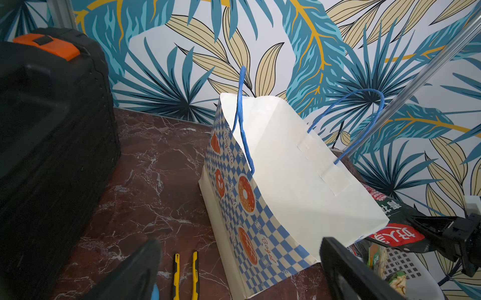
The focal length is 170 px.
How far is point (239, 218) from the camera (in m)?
0.257
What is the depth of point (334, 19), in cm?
52.8
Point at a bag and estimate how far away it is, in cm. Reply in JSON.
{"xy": [273, 232], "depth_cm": 18.8}
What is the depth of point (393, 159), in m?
0.770
